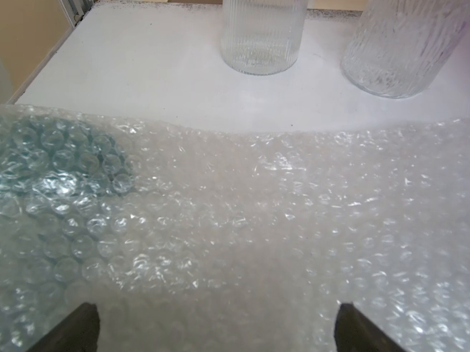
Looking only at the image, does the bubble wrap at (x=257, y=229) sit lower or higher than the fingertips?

higher

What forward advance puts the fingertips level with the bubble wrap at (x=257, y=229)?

2.7 in

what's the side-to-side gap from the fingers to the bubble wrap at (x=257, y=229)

right by 1.1 in

